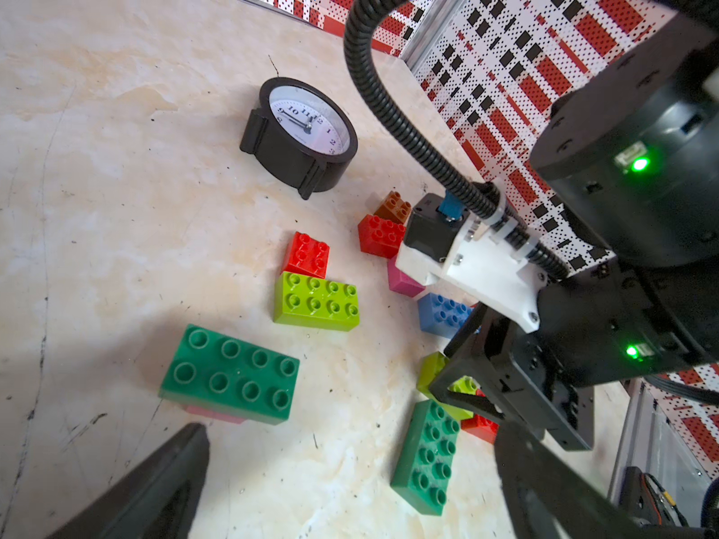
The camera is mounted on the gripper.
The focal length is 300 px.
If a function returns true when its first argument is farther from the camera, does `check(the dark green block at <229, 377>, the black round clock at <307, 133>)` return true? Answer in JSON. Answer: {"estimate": "no"}
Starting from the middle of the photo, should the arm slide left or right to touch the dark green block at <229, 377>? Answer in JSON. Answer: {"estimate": "left"}
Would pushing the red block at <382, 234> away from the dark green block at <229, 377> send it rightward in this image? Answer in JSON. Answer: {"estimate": "yes"}
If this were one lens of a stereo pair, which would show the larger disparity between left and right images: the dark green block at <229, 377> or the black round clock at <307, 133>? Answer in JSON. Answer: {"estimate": "the dark green block"}
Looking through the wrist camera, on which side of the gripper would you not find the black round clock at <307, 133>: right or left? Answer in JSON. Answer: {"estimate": "right"}
